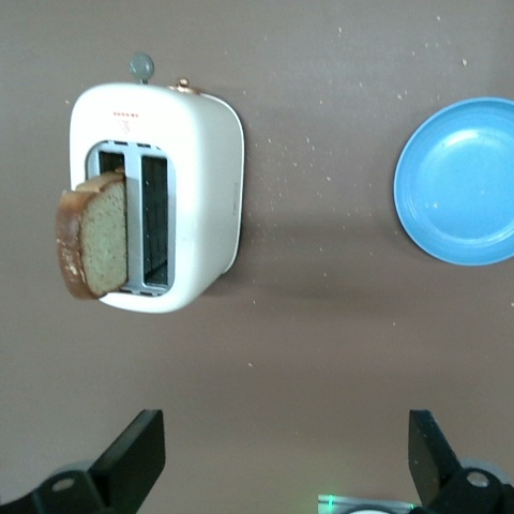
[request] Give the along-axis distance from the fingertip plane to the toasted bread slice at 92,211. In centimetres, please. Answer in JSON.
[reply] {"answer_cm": 18.6}
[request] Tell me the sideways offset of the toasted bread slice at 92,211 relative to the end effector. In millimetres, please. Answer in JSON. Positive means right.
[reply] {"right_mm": -174}
